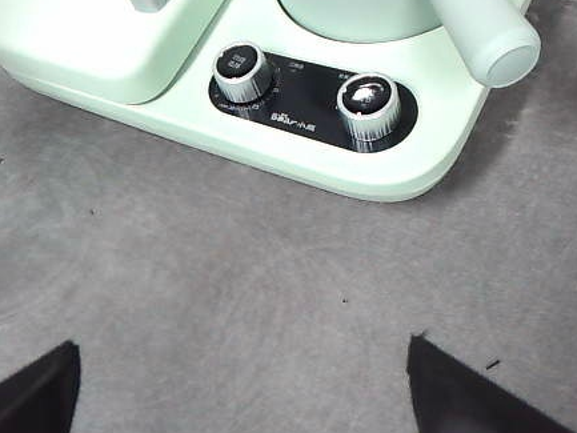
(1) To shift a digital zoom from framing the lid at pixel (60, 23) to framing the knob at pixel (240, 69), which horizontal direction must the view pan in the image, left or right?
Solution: right
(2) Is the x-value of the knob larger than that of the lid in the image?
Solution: yes
